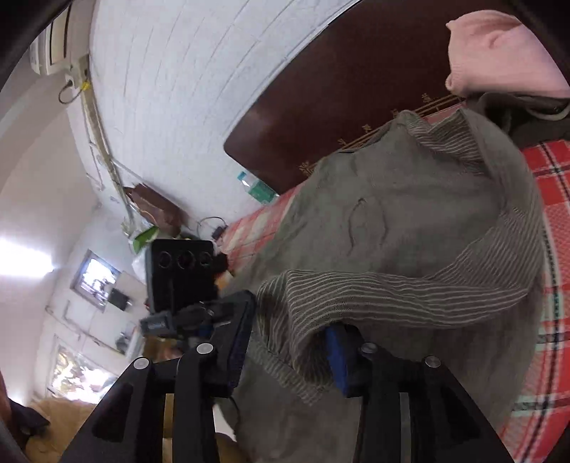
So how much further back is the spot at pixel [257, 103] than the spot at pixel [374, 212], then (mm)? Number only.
192
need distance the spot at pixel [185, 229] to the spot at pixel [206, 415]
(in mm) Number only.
1423
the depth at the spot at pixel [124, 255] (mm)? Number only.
2085
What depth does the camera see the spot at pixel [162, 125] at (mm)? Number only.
597
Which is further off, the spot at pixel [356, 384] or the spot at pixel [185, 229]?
spot at pixel [185, 229]
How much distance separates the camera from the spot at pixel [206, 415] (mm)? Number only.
48
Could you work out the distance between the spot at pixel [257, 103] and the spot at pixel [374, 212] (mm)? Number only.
394
